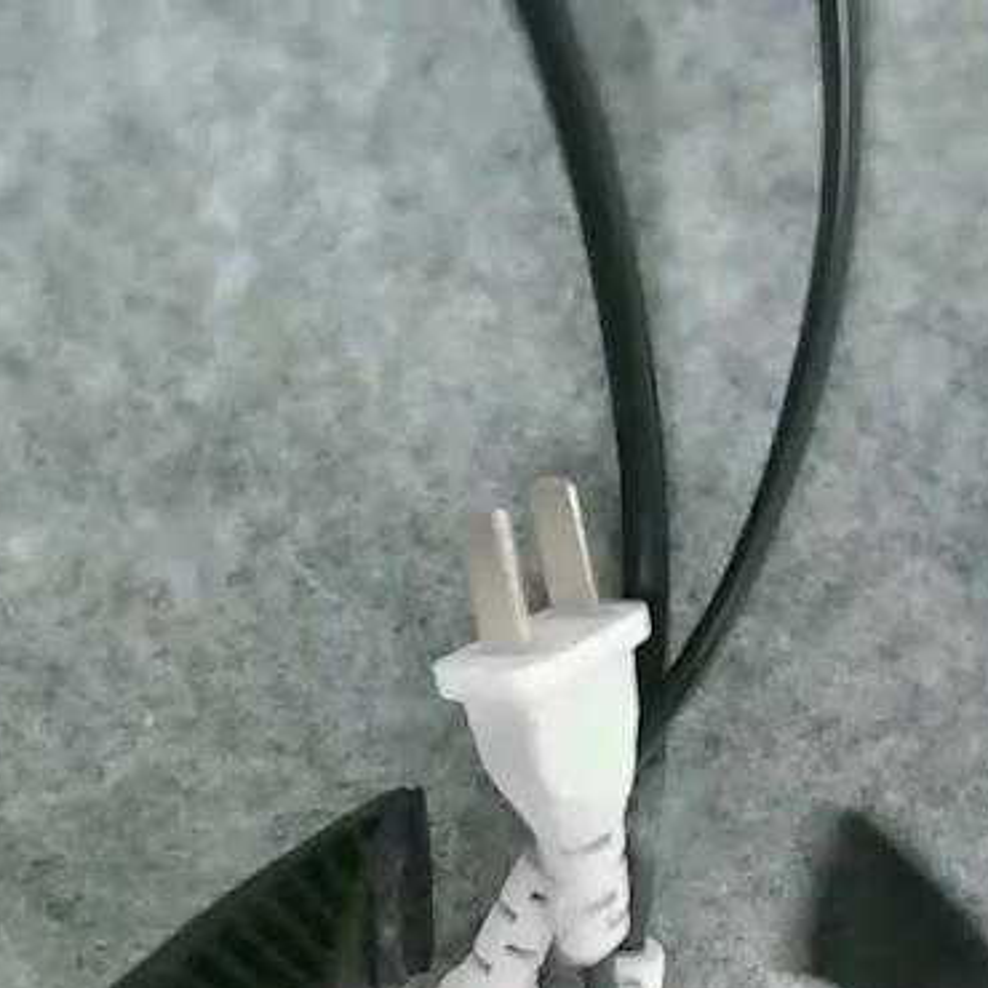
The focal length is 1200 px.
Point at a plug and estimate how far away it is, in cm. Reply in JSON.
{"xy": [546, 682], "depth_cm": 11.9}
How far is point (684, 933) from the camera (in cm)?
16.5
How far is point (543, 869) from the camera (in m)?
0.134
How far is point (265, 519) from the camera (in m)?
0.132
